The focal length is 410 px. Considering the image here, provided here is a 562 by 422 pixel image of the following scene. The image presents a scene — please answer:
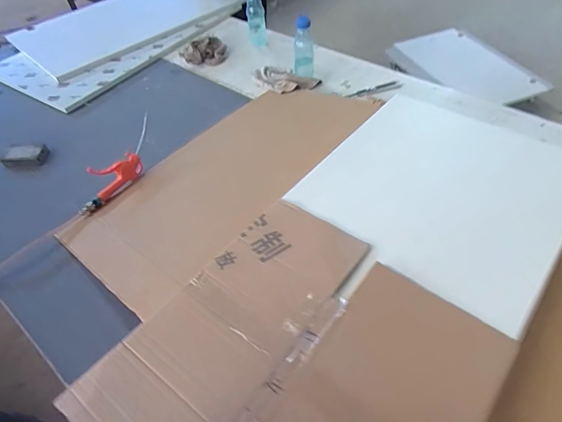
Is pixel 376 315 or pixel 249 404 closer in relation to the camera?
pixel 249 404

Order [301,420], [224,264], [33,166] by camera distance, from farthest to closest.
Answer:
1. [33,166]
2. [224,264]
3. [301,420]

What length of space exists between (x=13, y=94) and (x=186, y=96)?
570 mm

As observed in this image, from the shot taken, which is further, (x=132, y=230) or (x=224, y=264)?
(x=132, y=230)

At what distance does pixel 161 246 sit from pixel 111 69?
805mm

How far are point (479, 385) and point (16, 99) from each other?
4.961 feet

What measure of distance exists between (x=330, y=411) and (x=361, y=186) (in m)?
0.55

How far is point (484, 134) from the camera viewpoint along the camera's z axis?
894 mm

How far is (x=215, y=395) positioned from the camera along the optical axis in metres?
0.54

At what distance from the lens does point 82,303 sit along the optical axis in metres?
0.84

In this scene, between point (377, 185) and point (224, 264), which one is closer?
point (224, 264)

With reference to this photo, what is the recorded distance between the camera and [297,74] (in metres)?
1.26

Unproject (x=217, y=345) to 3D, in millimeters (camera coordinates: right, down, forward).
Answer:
(-91, 194, 583)

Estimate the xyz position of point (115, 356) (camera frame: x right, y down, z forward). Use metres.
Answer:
(-0.235, 0.207, 0.576)

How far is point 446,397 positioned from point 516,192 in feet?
1.71

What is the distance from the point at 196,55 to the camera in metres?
1.38

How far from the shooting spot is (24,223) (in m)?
1.29

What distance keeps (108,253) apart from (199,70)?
776mm

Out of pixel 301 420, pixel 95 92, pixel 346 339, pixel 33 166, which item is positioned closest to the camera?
pixel 301 420

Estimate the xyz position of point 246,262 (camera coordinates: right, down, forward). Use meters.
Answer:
(-0.057, 0.085, 0.673)

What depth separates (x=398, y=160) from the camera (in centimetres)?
93.2

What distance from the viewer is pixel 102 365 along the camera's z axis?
571 mm

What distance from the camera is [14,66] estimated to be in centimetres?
140.5
